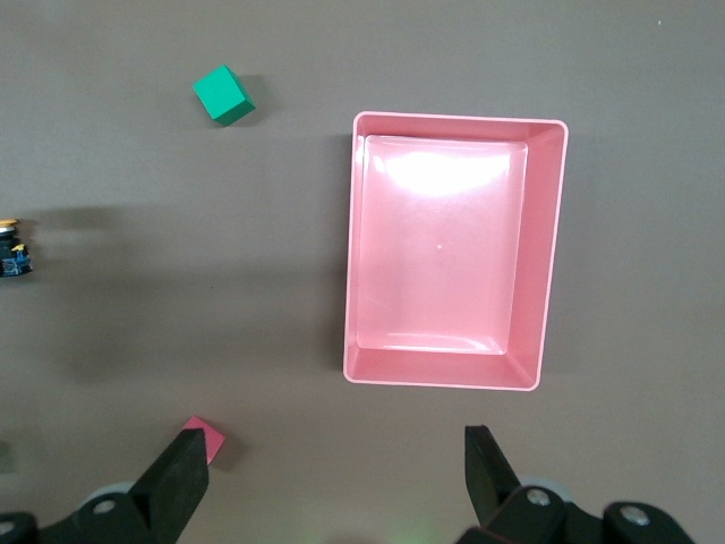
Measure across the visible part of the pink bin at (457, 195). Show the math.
True span ≈ 32.6 cm
Opposite edges: (448, 385), (461, 117)
Span in the image = √((461 - 448)² + (385 - 117)²) = 268 px
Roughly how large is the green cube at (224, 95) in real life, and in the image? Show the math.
True span ≈ 5.4 cm
Opposite edges: (206, 108), (242, 84)
Span in the image = √((242 - 206)² + (108 - 84)²) = 43 px
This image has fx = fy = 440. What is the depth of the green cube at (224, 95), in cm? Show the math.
Depth = focal length × true span / span in the image = 440 × 5.4 / 43 = 55.3 cm
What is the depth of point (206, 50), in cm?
57.3
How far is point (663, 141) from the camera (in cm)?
57.9
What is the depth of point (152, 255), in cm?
62.3
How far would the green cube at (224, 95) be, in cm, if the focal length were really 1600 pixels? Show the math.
Depth = focal length × true span / span in the image = 1600 × 5.4 / 43 = 200.9 cm
